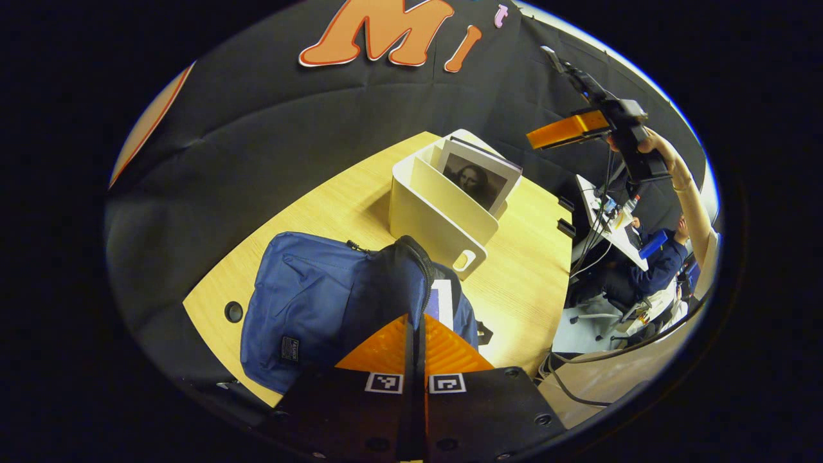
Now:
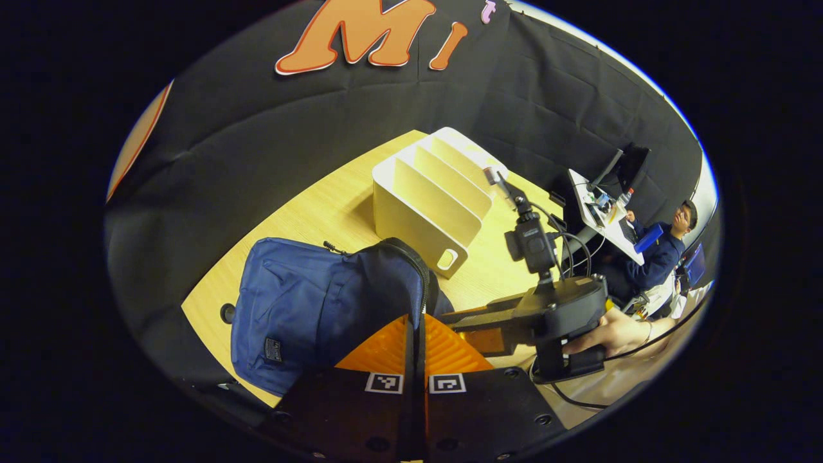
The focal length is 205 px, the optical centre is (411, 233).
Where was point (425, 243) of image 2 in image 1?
[440, 243]
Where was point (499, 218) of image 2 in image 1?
[513, 221]
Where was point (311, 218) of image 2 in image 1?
[323, 216]
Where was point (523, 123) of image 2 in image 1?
[533, 128]
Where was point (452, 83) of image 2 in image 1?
[464, 86]
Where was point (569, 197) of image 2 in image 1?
[577, 202]
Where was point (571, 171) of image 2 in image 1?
[578, 176]
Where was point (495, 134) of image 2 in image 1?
[505, 138]
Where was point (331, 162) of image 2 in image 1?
[345, 160]
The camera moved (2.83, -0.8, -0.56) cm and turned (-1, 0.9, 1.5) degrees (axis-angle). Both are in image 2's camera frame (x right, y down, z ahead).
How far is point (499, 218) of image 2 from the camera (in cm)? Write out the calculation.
Match in image 1: (513, 221)
Lens distortion: too large to triangulate
Estimated depth ~ 59.4 cm
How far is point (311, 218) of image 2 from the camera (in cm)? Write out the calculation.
Match in image 1: (323, 216)
Lens distortion: too large to triangulate
Estimated depth ~ 48.6 cm
